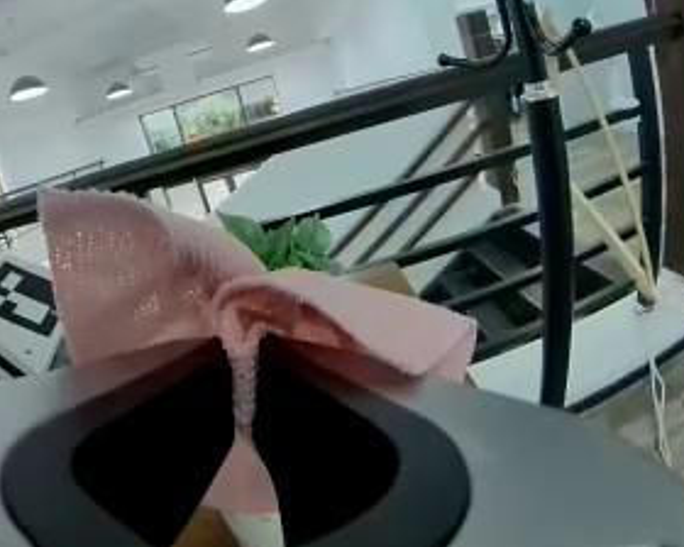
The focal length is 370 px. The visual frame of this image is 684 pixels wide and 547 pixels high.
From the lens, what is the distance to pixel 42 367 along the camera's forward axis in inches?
5.99

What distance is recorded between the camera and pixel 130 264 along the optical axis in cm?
10.2

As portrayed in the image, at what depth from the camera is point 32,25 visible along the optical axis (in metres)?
3.035

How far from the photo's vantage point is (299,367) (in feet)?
0.312

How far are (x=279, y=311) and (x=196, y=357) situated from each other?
0.088ft

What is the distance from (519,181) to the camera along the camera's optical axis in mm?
2479

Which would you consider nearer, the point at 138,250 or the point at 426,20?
the point at 138,250

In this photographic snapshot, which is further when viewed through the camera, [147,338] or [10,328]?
[10,328]

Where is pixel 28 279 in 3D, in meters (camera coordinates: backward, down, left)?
(-0.183, 0.017, 0.192)

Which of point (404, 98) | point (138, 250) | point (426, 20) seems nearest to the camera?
point (138, 250)

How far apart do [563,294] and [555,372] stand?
0.480 ft

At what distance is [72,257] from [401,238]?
2386 millimetres

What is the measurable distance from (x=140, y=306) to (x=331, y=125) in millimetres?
728

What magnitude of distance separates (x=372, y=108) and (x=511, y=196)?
2.028 meters

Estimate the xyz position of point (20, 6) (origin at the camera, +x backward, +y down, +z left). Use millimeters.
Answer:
(-2548, -3047, 3854)

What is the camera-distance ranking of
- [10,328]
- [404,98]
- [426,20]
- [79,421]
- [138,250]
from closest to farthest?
[79,421] < [138,250] < [10,328] < [404,98] < [426,20]

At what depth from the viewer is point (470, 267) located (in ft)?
8.552

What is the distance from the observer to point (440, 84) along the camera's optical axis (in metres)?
0.753

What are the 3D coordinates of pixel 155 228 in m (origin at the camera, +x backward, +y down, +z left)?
(-0.100, -0.011, 0.055)

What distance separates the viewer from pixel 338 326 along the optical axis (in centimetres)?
10.6

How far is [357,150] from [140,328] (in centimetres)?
233.1

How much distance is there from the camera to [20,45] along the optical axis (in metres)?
3.284

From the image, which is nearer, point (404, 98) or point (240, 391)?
point (240, 391)
